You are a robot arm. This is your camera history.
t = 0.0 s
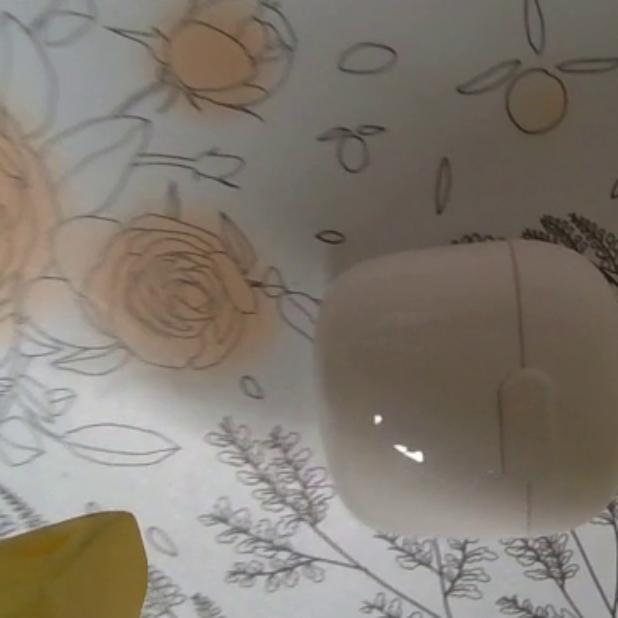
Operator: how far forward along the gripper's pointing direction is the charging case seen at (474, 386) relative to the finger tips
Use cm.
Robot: 0.6 centimeters
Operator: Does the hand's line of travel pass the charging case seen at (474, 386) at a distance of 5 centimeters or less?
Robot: yes
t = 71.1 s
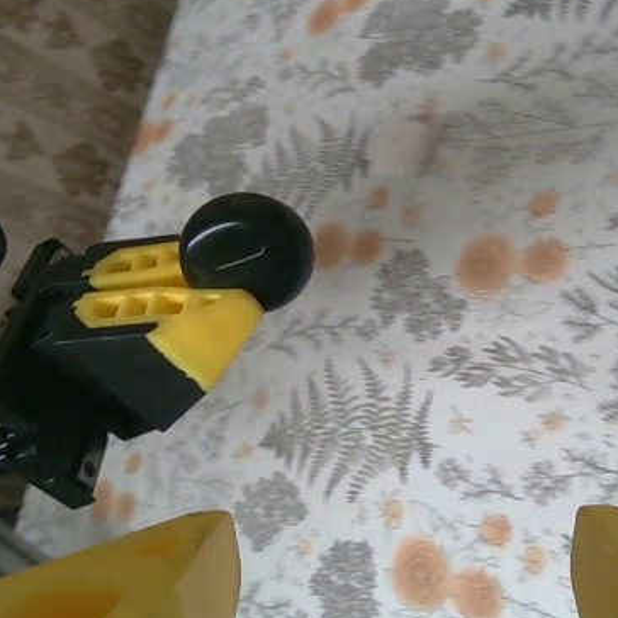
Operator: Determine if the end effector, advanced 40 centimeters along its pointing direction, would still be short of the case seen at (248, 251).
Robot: no
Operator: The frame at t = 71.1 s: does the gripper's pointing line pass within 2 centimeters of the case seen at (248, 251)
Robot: no
